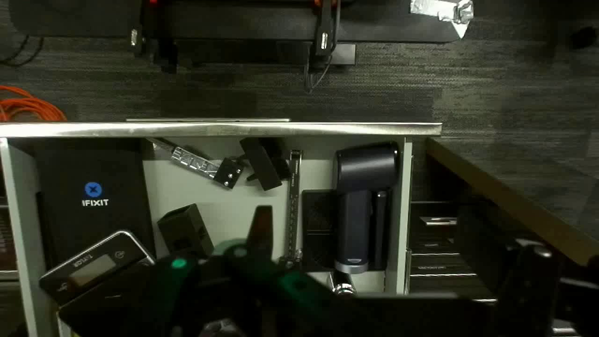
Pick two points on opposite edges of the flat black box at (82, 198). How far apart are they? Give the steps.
Physical size ≈ 14.1 cm
Edges: (38, 204), (146, 191)
Size in the image = √((146 − 38)² + (204 − 191)²) = 109 px
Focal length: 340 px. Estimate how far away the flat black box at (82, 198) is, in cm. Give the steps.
Depth = focal length × physical size / size in the image = 340 × 14.1 / 109 = 44.0 cm
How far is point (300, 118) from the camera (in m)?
1.282
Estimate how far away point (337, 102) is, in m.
1.277
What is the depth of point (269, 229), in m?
0.134
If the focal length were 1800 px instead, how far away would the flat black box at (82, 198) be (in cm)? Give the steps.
Depth = focal length × physical size / size in the image = 1800 × 14.1 / 109 = 232.8 cm
